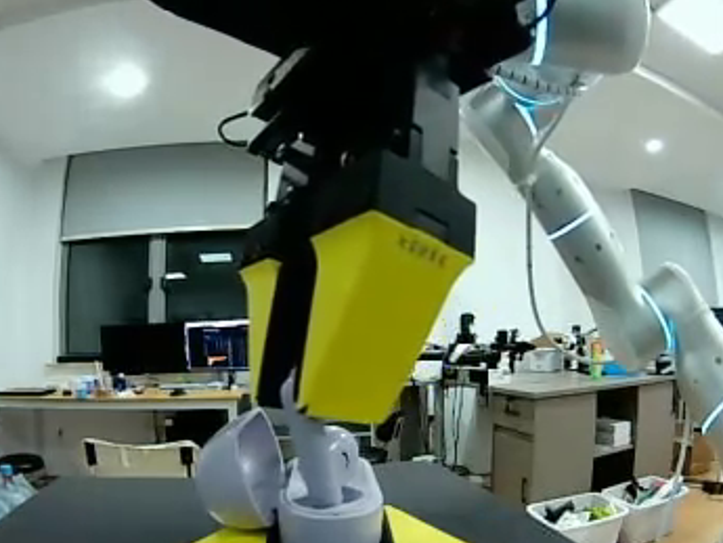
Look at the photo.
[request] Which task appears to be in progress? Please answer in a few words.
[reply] Handling earbuds at their case.
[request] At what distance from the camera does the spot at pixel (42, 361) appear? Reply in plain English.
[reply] Roughly 2.46 meters.
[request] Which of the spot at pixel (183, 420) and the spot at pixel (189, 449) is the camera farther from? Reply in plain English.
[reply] That would be the spot at pixel (183, 420).
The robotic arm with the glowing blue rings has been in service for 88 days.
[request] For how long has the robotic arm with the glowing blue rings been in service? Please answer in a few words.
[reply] 88 days.
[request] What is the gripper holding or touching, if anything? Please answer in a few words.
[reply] A white earbud.
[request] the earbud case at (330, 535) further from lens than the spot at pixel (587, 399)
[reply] no
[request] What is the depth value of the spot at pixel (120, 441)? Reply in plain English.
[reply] 2.43 meters, roughly.
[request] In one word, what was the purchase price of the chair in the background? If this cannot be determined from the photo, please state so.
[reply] Unknown
